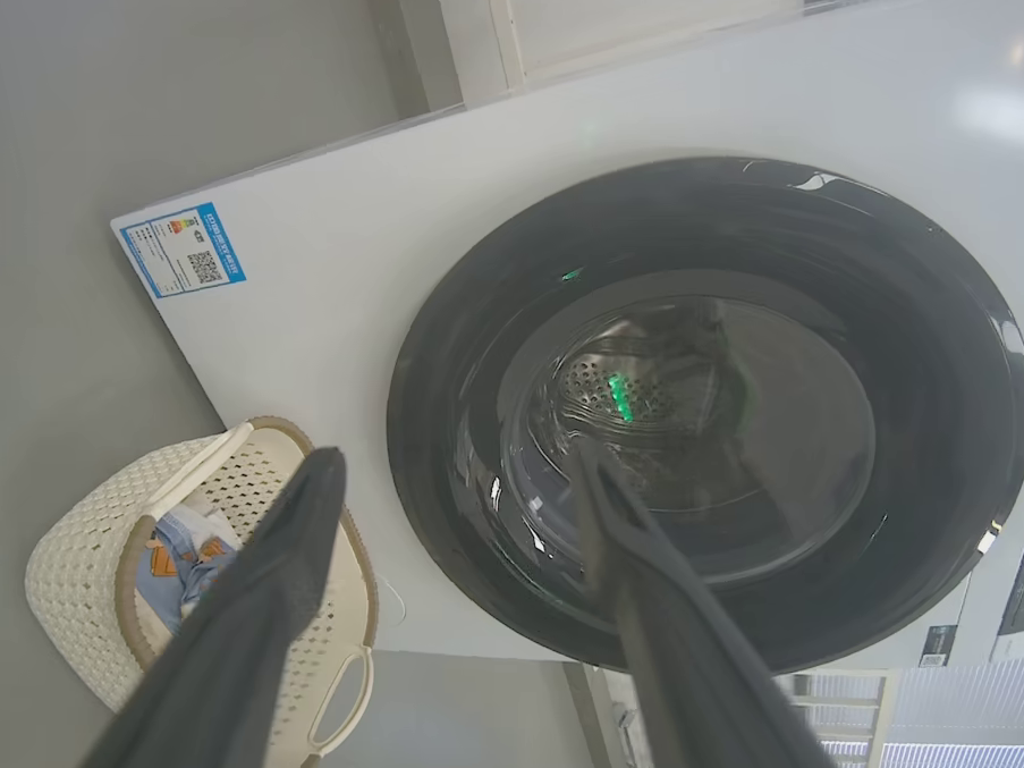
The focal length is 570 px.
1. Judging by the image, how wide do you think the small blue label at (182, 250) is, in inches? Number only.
2.5
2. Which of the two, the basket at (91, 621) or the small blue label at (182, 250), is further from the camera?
small blue label
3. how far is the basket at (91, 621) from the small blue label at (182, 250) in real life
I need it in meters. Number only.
0.278
